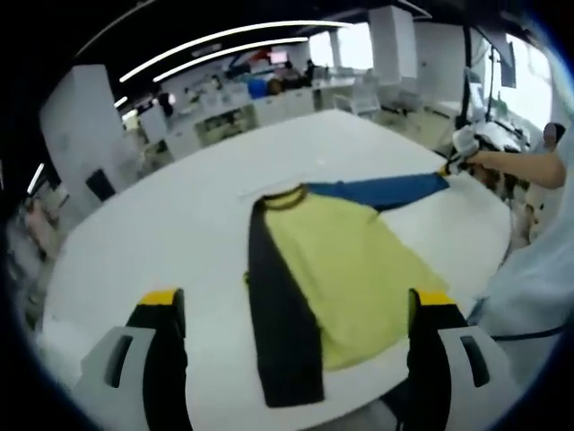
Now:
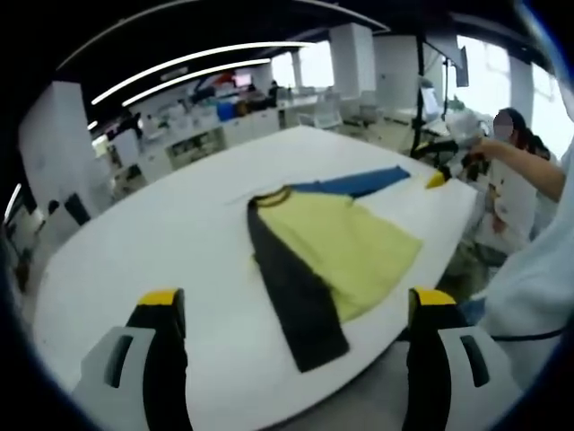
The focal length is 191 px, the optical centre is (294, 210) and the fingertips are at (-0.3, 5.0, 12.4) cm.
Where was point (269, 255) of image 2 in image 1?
[262, 276]
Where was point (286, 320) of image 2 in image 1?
[264, 353]
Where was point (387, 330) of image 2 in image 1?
[371, 388]
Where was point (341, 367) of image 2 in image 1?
[312, 413]
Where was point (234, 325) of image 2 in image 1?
[215, 343]
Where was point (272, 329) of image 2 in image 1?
[248, 359]
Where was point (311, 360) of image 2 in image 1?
[282, 398]
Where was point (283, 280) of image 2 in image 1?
[272, 305]
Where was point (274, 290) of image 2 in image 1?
[258, 317]
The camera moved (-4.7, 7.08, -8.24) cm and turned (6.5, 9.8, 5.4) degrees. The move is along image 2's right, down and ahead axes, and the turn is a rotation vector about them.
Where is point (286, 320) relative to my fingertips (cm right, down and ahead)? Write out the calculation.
In image 1: (264, 353)
Lens distortion: too large to triangulate
Depth ~ 27.2 cm
Right of the camera ~ -1.3 cm
Down from the camera ~ 17.8 cm
Offset = (right, down, depth) - fingertips = (-1.3, 17.8, 27.2) - (-0.3, 5.0, 12.4) = (-1.0, 12.8, 14.8) cm
Between the fingers? no
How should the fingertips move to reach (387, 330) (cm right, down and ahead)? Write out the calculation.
In image 1: (371, 388)
Lens distortion: too large to triangulate
Depth ~ 24.2 cm
Right of the camera ~ 15.3 cm
Down from the camera ~ 20.0 cm
Offset = (right, down, depth) - fingertips = (15.3, 20.0, 24.2) - (-0.3, 5.0, 12.4) = (15.6, 15.0, 11.8) cm
Between the fingers? no
